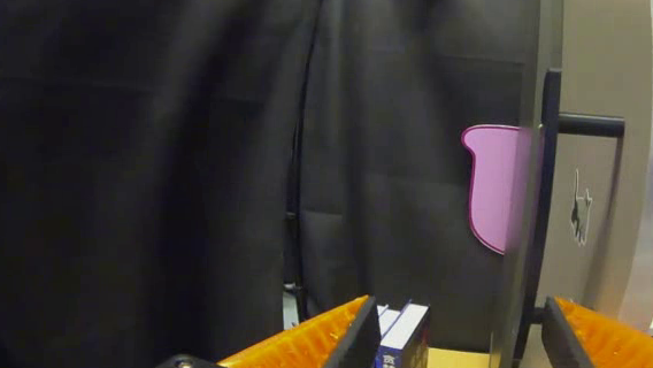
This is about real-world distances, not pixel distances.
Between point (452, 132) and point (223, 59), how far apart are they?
0.441 metres

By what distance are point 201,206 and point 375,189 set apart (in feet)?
1.131

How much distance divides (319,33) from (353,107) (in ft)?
0.609

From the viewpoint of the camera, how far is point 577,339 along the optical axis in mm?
90

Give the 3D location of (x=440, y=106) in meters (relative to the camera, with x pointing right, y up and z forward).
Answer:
(0.214, 0.168, 0.657)

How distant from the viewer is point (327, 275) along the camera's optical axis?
757 mm

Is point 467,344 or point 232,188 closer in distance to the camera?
point 232,188

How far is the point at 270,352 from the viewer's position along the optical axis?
11.1cm

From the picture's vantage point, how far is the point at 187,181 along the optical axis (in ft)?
1.831

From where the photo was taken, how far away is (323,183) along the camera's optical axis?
726 mm

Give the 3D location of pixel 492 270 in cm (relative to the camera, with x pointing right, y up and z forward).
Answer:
(31.8, -20.8, 66.7)

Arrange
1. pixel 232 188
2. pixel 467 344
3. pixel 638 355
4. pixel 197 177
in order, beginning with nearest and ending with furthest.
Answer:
pixel 638 355 < pixel 197 177 < pixel 232 188 < pixel 467 344

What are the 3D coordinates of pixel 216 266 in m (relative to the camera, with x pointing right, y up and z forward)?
(-0.207, -0.166, 0.633)

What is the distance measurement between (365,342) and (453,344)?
743 mm

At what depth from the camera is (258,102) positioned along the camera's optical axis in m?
0.633

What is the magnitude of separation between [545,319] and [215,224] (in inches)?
22.50

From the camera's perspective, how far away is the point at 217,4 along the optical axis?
1.607 ft

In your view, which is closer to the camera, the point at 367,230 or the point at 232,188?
the point at 232,188

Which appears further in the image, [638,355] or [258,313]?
[258,313]

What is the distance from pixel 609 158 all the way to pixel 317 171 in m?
0.619

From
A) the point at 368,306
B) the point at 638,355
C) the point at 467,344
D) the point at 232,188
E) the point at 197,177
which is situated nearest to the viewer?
the point at 638,355

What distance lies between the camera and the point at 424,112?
0.672 meters

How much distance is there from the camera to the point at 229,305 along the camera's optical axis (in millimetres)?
659
